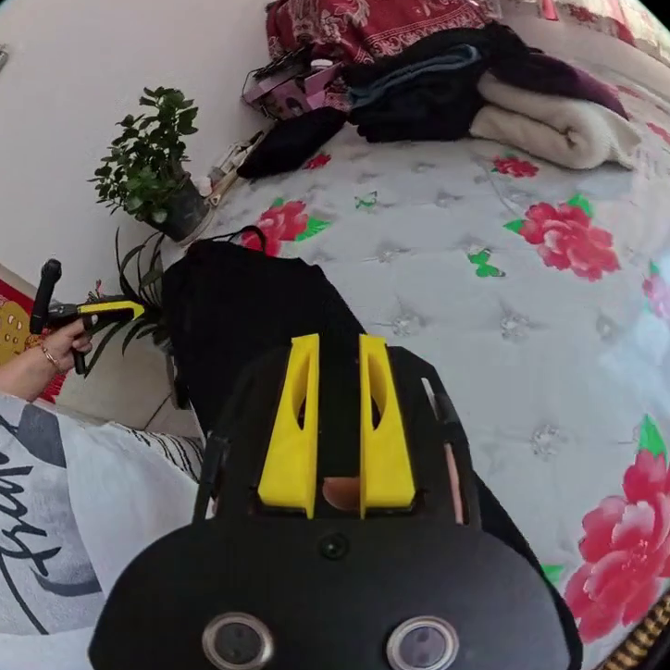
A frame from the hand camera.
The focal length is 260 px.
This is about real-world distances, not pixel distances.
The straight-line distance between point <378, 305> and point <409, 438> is 237mm.
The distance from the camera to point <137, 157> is 485mm.
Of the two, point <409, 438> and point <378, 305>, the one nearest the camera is point <409, 438>.
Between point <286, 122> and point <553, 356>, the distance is 913mm.
